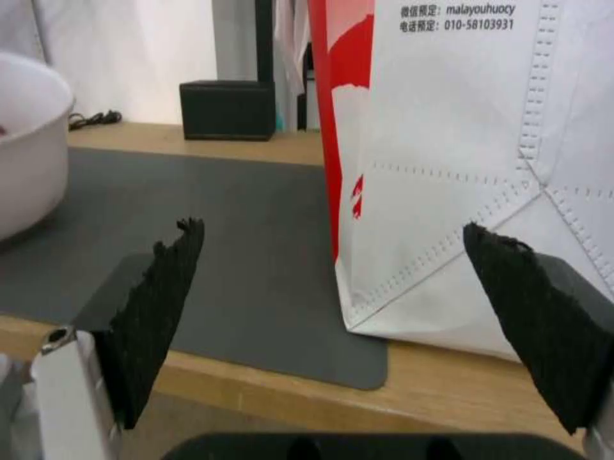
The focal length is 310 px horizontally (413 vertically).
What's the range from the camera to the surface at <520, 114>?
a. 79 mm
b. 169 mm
b. 169 mm
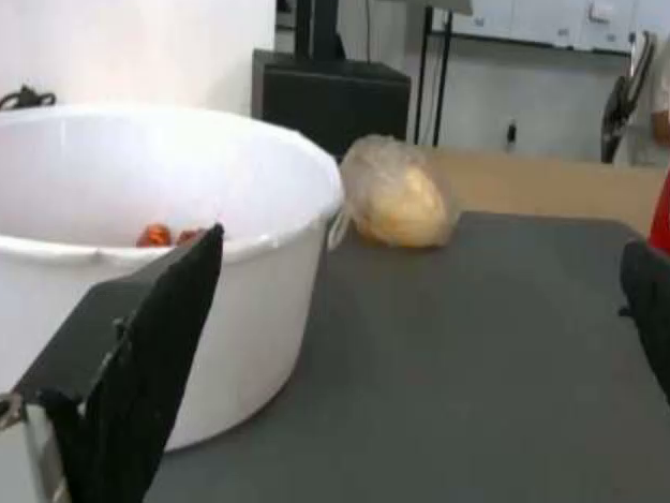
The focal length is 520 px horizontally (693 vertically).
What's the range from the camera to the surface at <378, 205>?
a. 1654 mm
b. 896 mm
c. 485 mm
c. 485 mm
